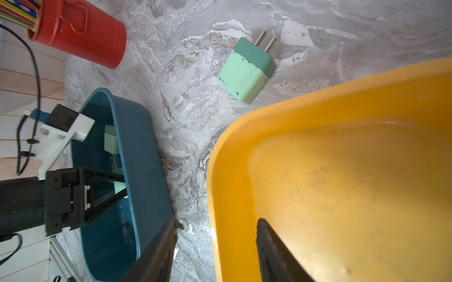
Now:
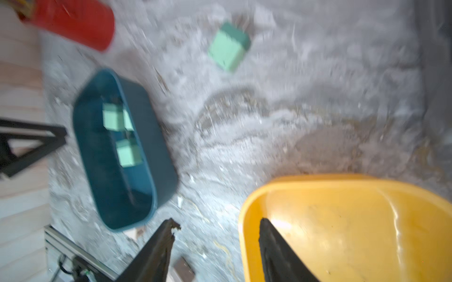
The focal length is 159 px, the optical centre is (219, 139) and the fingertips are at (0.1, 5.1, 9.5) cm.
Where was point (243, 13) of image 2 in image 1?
[266, 30]
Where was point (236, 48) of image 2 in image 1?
[254, 73]
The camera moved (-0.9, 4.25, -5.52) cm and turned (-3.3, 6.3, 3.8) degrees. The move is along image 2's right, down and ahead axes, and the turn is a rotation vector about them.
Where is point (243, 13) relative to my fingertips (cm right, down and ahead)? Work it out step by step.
Same point in image 1: (266, 30)
Lens distortion: small
Without the rotation = (266, 30) rotated by (3.3, -6.3, -3.8) degrees = (241, 16)
Shift in y = 16 - 13 = 3 px, too small to triangulate
Estimated depth ≈ 22.2 cm
Right of the camera ≈ 3.4 cm
Down from the camera ≈ -16.5 cm
From the fingertips = (right, down, depth) - fingertips = (3.4, -16.5, 22.2) - (0.1, 5.1, 9.5) = (3.3, -21.6, 12.7) cm
Between the fingers? no
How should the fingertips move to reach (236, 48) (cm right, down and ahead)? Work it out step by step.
Same point in image 1: (254, 73)
Lens distortion: small, but non-square pixels can throw off triangulation
Estimated depth ≈ 20.2 cm
Right of the camera ≈ 2.2 cm
Down from the camera ≈ -10.8 cm
From the fingertips = (right, down, depth) - fingertips = (2.2, -10.8, 20.2) - (0.1, 5.1, 9.5) = (2.1, -15.9, 10.7) cm
Between the fingers? no
